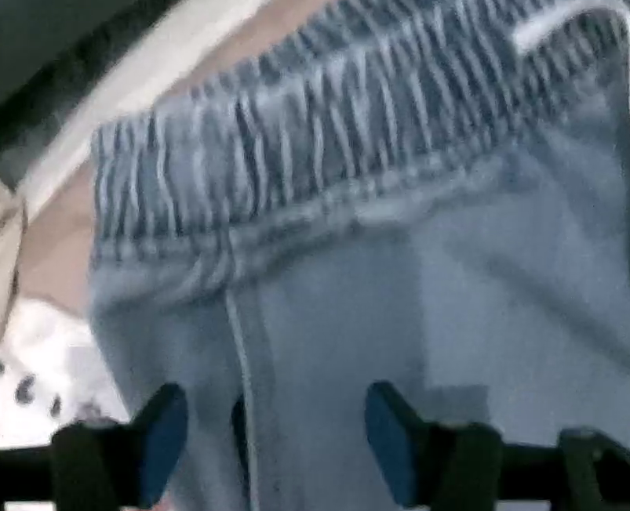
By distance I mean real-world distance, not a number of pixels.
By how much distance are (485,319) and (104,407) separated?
140mm

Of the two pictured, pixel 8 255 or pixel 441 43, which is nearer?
pixel 441 43

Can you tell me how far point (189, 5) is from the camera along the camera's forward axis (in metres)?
0.20

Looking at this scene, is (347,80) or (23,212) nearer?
(347,80)

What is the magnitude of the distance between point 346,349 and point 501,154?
0.258ft

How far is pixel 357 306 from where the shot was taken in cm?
18.4

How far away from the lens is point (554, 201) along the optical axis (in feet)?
0.56

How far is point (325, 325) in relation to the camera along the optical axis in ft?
0.61

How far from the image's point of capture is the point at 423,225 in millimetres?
179

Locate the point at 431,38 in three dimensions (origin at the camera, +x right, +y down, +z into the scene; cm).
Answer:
(3.5, -6.4, 16.2)

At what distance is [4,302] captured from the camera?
20.9 cm

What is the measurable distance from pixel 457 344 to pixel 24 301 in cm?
16.4

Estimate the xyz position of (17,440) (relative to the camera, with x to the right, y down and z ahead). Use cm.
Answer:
(-11.7, 7.5, 20.1)

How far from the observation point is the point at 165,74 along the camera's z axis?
202 mm

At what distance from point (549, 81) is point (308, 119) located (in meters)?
0.08

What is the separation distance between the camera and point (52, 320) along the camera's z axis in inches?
8.19

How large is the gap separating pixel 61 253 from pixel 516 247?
0.536 ft

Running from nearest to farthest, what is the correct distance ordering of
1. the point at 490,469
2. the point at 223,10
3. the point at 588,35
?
the point at 490,469, the point at 588,35, the point at 223,10

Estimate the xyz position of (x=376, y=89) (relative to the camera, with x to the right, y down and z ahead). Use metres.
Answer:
(0.018, -0.047, 0.161)

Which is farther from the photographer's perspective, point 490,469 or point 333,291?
point 333,291

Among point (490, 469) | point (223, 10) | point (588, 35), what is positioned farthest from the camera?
point (223, 10)

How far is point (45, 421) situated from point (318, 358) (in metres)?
0.11

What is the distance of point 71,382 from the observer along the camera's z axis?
20.6 cm
